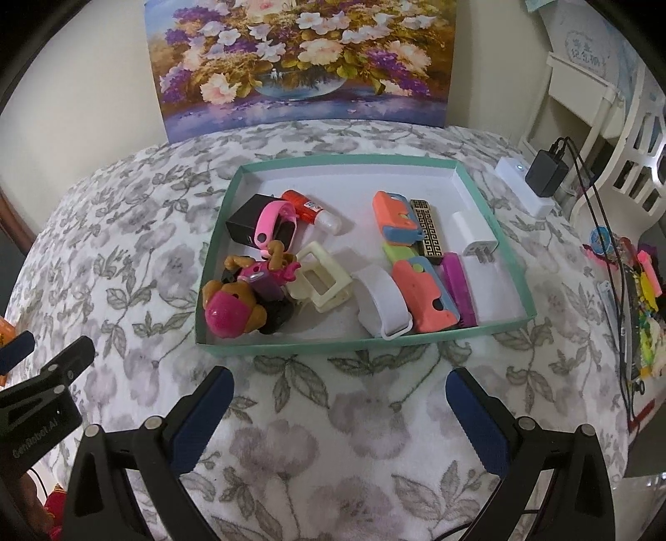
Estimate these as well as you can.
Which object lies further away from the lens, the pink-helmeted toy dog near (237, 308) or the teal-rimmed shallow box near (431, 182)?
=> The teal-rimmed shallow box
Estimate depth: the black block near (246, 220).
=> Approx. 22.7 cm
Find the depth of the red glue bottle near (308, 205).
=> Approx. 24.7 cm
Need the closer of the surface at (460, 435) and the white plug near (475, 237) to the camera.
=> The surface at (460, 435)
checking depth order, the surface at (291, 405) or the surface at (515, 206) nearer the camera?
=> The surface at (291, 405)
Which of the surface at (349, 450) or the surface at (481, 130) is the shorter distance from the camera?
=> The surface at (349, 450)
